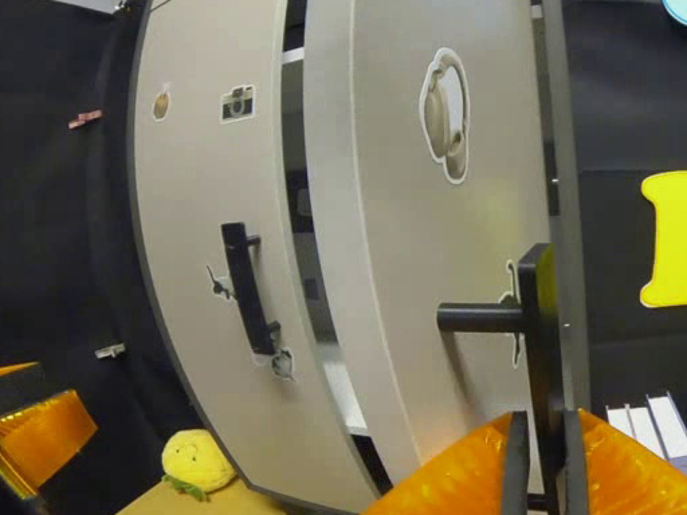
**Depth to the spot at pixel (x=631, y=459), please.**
Approx. 8.0 centimeters

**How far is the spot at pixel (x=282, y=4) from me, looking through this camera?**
Approx. 18.9 centimeters

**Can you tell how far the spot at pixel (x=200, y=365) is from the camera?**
Approx. 27.6 centimeters

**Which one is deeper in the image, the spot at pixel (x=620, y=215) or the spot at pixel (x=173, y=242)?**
The spot at pixel (x=620, y=215)

